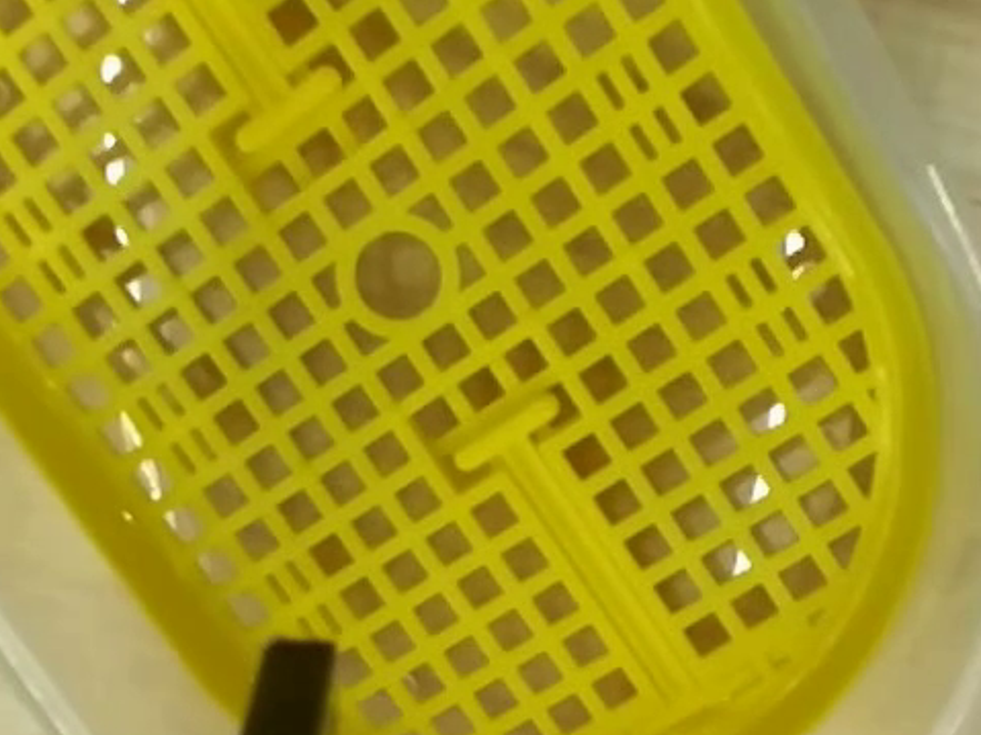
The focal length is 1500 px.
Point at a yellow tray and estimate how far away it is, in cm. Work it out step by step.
Pixel: (396, 258)
Edge pixels: (47, 472), (753, 30)
Apparent size = √((753 - 47)² + (472 - 30)²) = 833 px
Actual size ≈ 16.3 cm
Depth = focal length × actual size / apparent size = 1500 × 16.3 / 833 = 29.4 cm
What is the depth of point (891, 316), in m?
0.274
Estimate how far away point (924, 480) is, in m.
0.279
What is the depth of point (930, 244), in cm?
25.6
